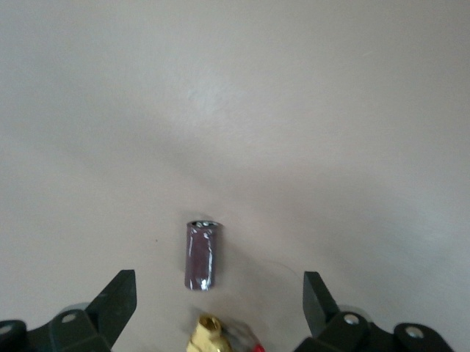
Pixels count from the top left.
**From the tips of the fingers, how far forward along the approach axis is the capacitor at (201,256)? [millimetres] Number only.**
100

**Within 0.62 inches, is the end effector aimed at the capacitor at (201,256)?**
No.

